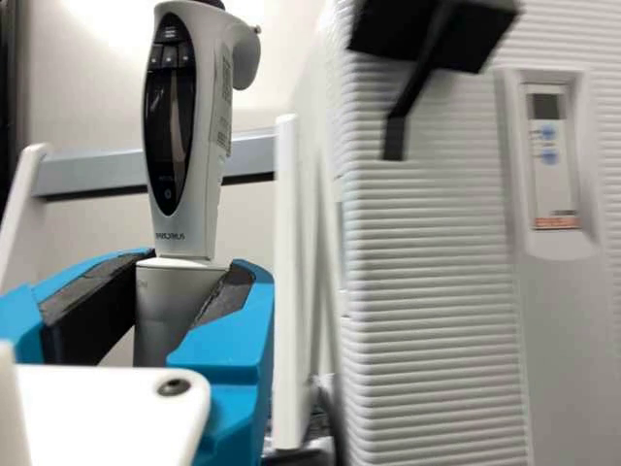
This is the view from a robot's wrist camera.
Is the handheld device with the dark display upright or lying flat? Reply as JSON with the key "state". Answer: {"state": "upright"}
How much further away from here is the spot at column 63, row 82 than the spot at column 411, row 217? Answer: about 825 millimetres
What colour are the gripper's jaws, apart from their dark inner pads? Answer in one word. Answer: Blue
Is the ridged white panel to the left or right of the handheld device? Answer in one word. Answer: Right
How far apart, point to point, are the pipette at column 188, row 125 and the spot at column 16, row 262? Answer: about 376 millimetres
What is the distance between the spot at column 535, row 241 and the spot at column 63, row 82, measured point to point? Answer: about 1235 millimetres
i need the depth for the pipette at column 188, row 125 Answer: about 118 millimetres
